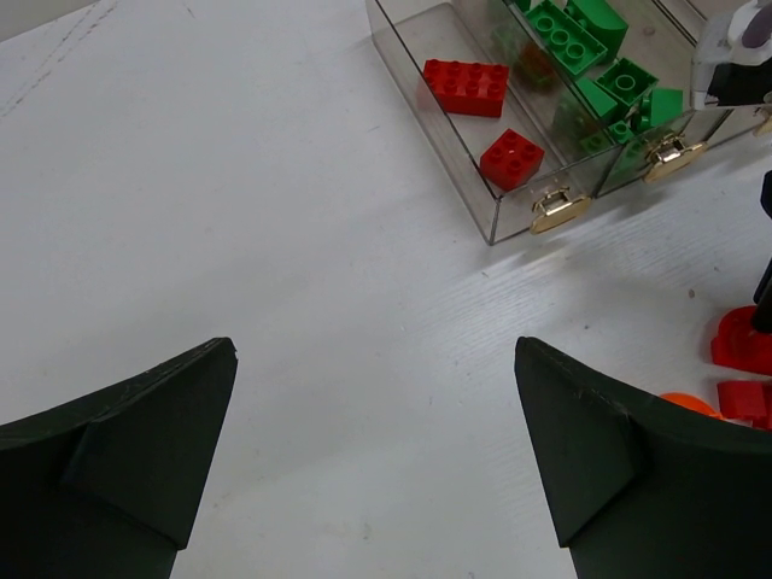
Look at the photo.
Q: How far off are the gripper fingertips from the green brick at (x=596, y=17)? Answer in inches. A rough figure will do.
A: 13 in.
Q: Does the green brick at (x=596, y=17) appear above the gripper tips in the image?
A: Yes.
